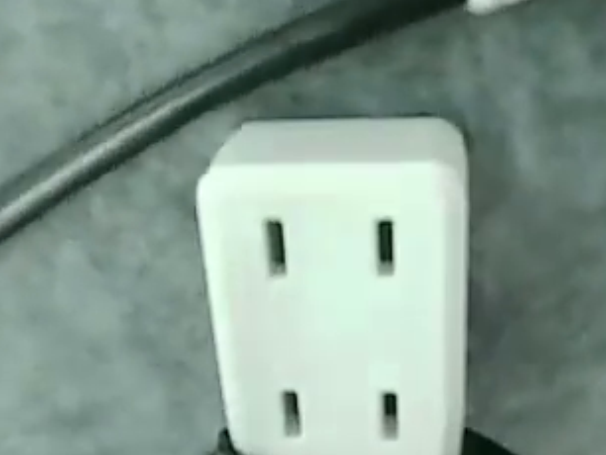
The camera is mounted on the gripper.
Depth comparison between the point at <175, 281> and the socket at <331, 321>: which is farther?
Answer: the point at <175, 281>
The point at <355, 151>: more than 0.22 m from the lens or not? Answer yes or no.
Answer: no
